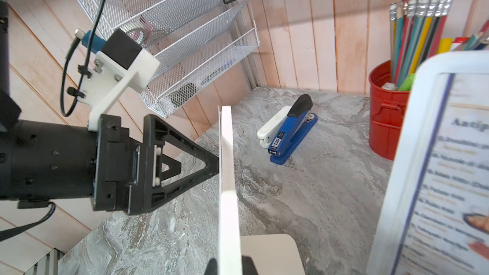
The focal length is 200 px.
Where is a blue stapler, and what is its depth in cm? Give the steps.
Position in the image: (299, 121)
Edges: (270, 160), (312, 102)
Size in pixels = √((312 − 270)² + (160 − 102)²) = 72 px
True size ≈ 15.0 cm
Distance = focal length × true size ÷ size in pixels = 200 × 15.0 ÷ 72 = 41.7 cm
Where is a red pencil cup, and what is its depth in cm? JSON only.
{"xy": [387, 101], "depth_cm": 27.5}
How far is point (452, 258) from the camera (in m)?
0.159
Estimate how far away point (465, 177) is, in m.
0.136
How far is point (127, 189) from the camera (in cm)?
14.9
